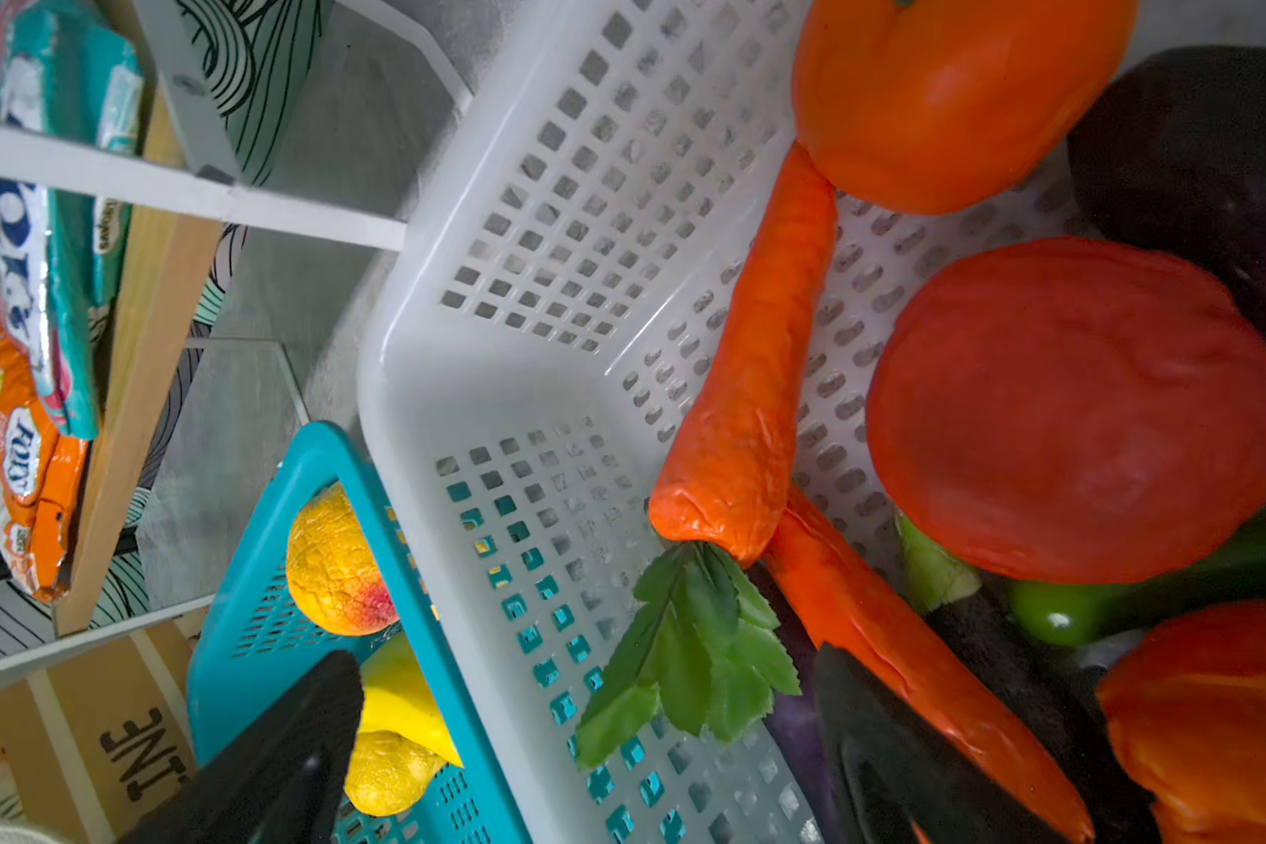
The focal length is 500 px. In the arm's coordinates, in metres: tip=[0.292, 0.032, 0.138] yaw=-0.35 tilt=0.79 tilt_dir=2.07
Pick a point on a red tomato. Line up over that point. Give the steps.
Red tomato: pixel (1070, 414)
Going straight down, the gripper lands at: (714, 574)
Error right in the image ≈ 0.076 m
Error up in the image ≈ 0.045 m
Image right, in the arm's axes = (cos(yaw), sin(yaw)) = (cos(-0.35), sin(-0.35)) = (0.939, -0.343)
Image up, in the arm's axes = (-sin(yaw), cos(yaw)) = (0.343, 0.939)
Move = error right · image right + error up · image up = 0.076 · (0.939, -0.343) + 0.045 · (0.343, 0.939) = (0.087, 0.016) m
Target = tip + move = (0.292, 0.032) + (0.087, 0.016) = (0.379, 0.048) m
Distance to move = √(0.087² + 0.016²) = 0.088 m
Lined up before the move (within 0.02 m)? 0.088 ≥ 0.02, so no
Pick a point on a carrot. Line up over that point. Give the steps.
Carrot: pixel (745, 382)
Going straight down, the gripper lands at: (714, 574)
Error right in the image ≈ 0.007 m
Error up in the image ≈ 0.053 m
Image right, in the arm's axes = (cos(yaw), sin(yaw)) = (cos(-0.35), sin(-0.35)) = (0.939, -0.343)
Image up, in the arm's axes = (-sin(yaw), cos(yaw)) = (0.343, 0.939)
Move = error right · image right + error up · image up = 0.007 · (0.939, -0.343) + 0.053 · (0.343, 0.939) = (0.025, 0.047) m
Target = tip + move = (0.292, 0.032) + (0.025, 0.047) = (0.317, 0.079) m
Distance to move = √(0.025² + 0.047²) = 0.053 m
Lined up before the move (within 0.02 m)? 0.053 ≥ 0.02, so no
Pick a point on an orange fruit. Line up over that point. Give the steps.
Orange fruit: pixel (962, 65)
Going straight down, the gripper lands at: (714, 574)
Error right in the image ≈ 0.060 m
Error up in the image ≈ 0.116 m
Image right, in the arm's axes = (cos(yaw), sin(yaw)) = (cos(-0.35), sin(-0.35)) = (0.939, -0.343)
Image up, in the arm's axes = (-sin(yaw), cos(yaw)) = (0.343, 0.939)
Move = error right · image right + error up · image up = 0.060 · (0.939, -0.343) + 0.116 · (0.343, 0.939) = (0.096, 0.088) m
Target = tip + move = (0.292, 0.032) + (0.096, 0.088) = (0.388, 0.120) m
Distance to move = √(0.096² + 0.088²) = 0.130 m
Lined up before the move (within 0.02 m)? 0.130 ≥ 0.02, so no
